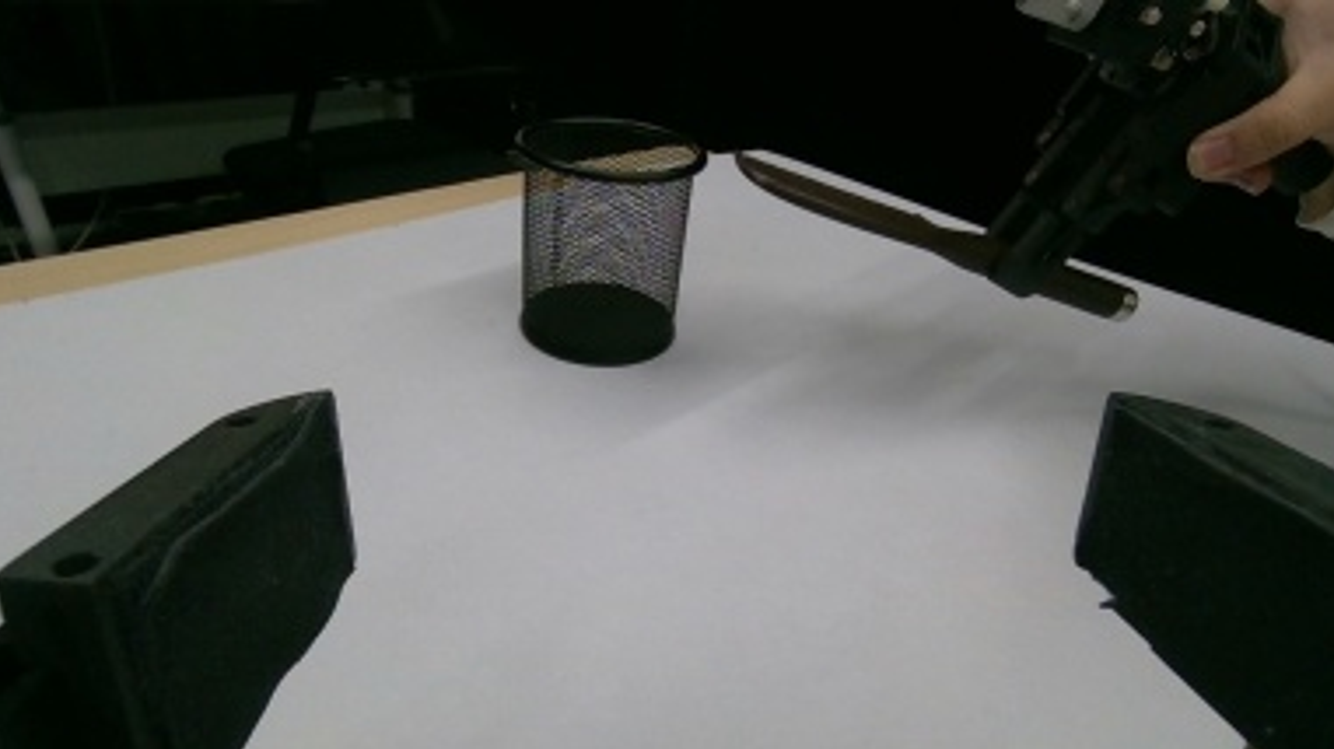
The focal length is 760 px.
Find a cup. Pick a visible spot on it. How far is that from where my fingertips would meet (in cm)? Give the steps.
Where the fingertips would meet: at (732, 433), depth ≈ 11.2 cm
Cup: at (579, 313), depth ≈ 36.5 cm
Ahead = object depth − fingertip depth = 36.5 − 11.2 = 25.3 cm
Right of the fingertips ≈ -5.1 cm
Down from the fingertips ≈ -5.3 cm
Straight-line distance = √(ahead² + right² + down²) = √(25.3² + (-5.1)² + (-5.3)²) = 26.3 cm
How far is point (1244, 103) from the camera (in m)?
0.30
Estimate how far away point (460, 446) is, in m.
0.32
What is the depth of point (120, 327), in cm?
36.3
